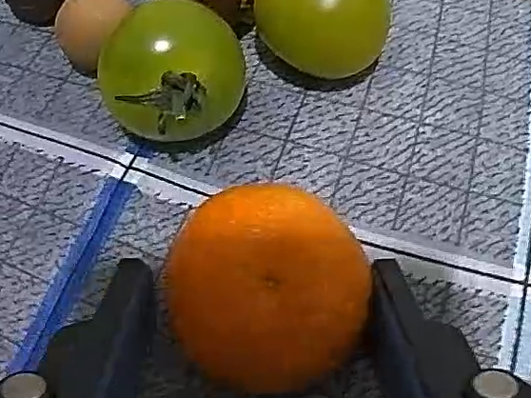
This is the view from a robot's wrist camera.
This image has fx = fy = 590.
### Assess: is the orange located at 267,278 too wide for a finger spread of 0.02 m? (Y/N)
Y.

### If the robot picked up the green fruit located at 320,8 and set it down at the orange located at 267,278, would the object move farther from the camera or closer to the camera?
closer

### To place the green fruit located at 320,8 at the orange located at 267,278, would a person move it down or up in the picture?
down

